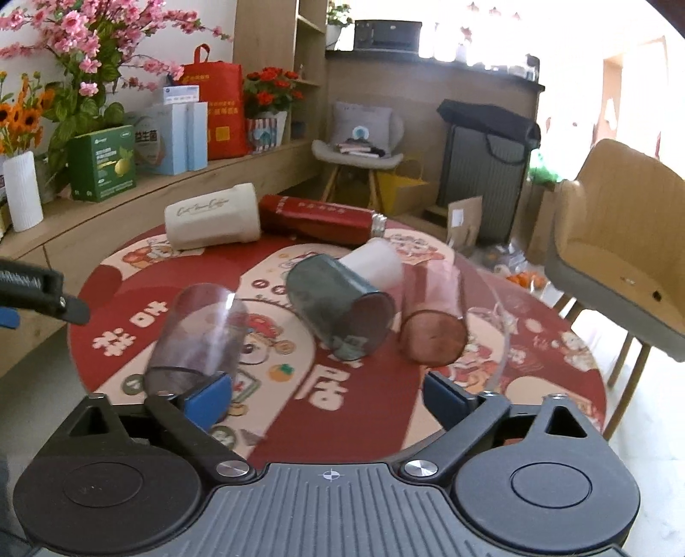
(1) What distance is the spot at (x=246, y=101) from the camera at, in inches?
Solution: 47.8 inches.
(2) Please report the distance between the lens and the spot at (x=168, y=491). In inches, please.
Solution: 1.8 inches.
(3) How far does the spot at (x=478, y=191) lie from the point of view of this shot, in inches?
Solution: 59.7 inches.
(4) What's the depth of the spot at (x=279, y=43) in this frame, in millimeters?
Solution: 1243 millimeters.
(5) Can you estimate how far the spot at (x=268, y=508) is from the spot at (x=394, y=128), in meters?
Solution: 1.904 meters.
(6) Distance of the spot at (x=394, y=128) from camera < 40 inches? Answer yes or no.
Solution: No.
